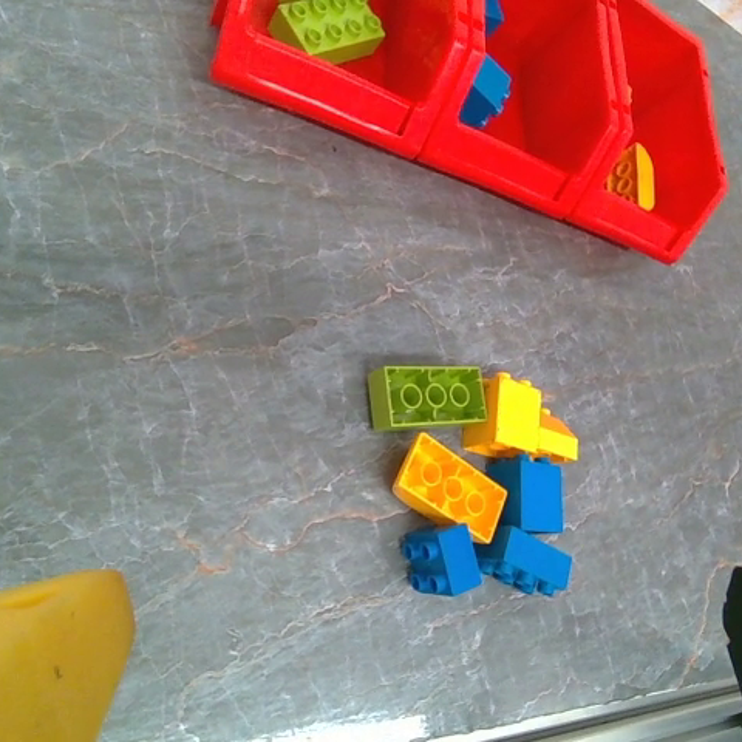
Picture this frame reflected across its vertical center line. On which side of the green lego at pixel [339, 31], right or left, does the blue lego at pixel [535, 503] land?
Left.
Would a rule saying the gripper must be to the left of the green lego at pixel [339, 31], in the camera's view, be satisfied?
No.
Looking through the back of a transparency of this image, is the blue lego at pixel [535, 503] on the left or right of the green brick at pixel [408, 394]?
Left.
With y measured upward from the image's bottom edge, which of the green brick at pixel [408, 394] or the green lego at pixel [339, 31] comes first when sorting by y ascending?
The green brick.
